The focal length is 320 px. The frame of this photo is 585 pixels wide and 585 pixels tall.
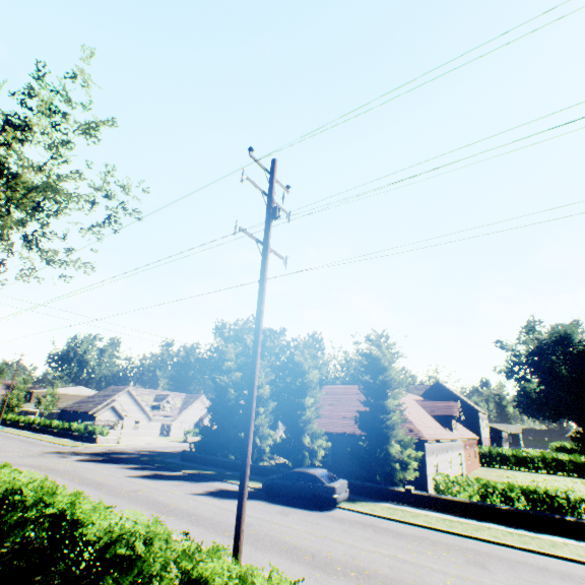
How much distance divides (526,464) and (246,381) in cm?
3555

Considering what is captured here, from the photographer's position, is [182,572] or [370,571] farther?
[370,571]

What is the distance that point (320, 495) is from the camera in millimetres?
16271

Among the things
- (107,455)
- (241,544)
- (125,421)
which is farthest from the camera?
(125,421)

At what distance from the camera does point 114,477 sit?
65.7 ft

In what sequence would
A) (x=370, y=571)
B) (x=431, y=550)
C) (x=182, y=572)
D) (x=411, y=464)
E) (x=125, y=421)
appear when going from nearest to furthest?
1. (x=182, y=572)
2. (x=370, y=571)
3. (x=431, y=550)
4. (x=411, y=464)
5. (x=125, y=421)

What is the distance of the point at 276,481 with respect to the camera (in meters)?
17.8

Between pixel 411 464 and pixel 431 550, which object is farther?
pixel 411 464

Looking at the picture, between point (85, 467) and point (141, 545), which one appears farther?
point (85, 467)

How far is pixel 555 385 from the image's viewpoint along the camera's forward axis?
220 ft

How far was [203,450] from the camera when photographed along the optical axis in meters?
27.9

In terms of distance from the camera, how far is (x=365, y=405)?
2118cm

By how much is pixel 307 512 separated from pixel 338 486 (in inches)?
83.0

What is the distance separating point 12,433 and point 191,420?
84.9 ft

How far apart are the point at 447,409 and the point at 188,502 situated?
26.2 metres

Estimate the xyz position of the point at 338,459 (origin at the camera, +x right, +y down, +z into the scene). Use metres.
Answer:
(3.59, 13.14, 24.71)

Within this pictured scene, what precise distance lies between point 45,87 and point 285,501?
77.4 feet

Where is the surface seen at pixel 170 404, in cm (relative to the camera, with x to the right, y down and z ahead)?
(-2212, 2063, 5760)

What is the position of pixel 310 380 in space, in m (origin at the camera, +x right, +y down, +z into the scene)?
(1.38, 7.00, 25.01)

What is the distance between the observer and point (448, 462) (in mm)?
26527

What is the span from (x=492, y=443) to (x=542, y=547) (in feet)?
169

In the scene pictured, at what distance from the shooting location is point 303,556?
10.3 metres

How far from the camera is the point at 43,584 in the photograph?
756cm
